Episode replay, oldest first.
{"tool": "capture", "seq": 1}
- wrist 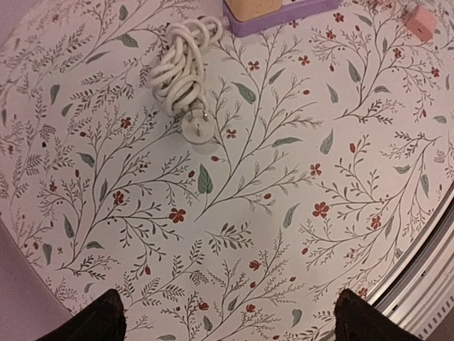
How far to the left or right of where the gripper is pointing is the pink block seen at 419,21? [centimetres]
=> 27.1 cm to the right
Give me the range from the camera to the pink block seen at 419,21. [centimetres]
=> 24.6 cm
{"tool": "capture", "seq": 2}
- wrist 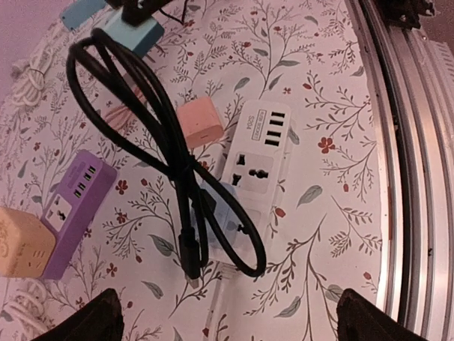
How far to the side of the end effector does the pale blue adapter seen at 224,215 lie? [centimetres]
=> 0.4 cm to the left
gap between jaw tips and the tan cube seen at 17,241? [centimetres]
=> 21.0 cm
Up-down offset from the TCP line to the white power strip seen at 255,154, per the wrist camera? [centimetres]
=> 0.9 cm up
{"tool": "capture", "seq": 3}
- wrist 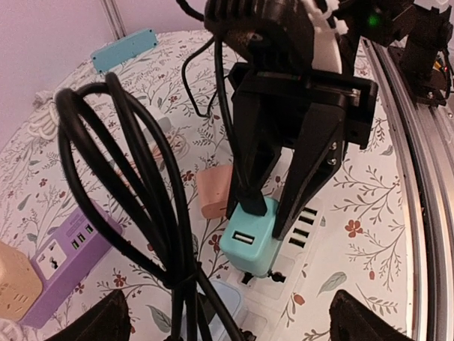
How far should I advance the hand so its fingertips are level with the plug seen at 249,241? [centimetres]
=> 4.6 cm
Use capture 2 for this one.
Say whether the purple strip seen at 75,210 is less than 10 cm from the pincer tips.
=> no
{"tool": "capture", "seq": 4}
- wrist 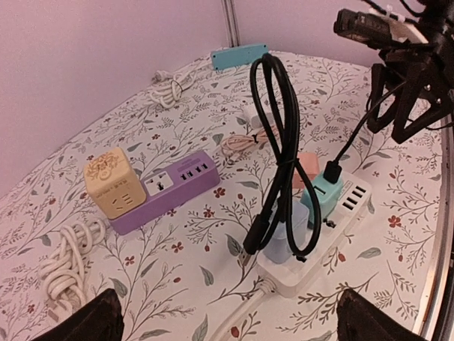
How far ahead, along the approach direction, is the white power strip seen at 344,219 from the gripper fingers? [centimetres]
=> 14.2 cm
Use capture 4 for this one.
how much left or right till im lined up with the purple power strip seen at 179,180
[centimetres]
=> 6.4 cm to the left
